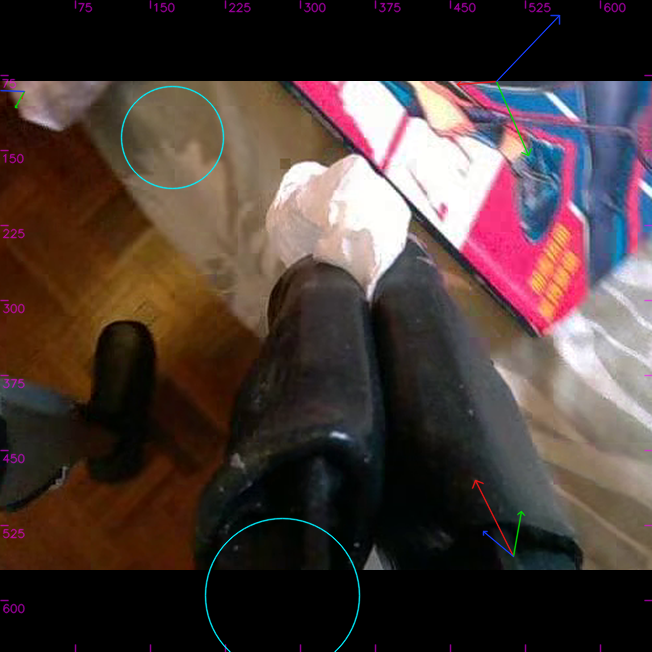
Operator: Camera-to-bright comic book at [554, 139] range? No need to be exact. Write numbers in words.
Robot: Two hundred eight millimetres
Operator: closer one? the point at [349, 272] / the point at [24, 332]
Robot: The point at [349, 272]
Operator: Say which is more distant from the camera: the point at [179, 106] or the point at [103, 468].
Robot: The point at [103, 468]
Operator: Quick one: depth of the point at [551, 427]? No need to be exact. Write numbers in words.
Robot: Two hundred forty millimetres
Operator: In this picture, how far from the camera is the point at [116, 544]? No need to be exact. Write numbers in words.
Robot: Six hundred ninety-eight millimetres
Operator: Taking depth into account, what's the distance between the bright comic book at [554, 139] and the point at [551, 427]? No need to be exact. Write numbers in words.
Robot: One hundred twenty-six millimetres
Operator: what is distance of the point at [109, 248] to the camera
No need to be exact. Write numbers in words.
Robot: Six hundred ninety-three millimetres
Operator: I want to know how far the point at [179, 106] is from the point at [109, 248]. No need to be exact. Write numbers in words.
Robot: Four hundred ninety-seven millimetres
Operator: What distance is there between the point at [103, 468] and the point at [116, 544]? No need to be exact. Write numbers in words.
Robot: One hundred ten millimetres
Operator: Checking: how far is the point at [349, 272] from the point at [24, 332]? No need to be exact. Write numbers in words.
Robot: Seven hundred fifty millimetres
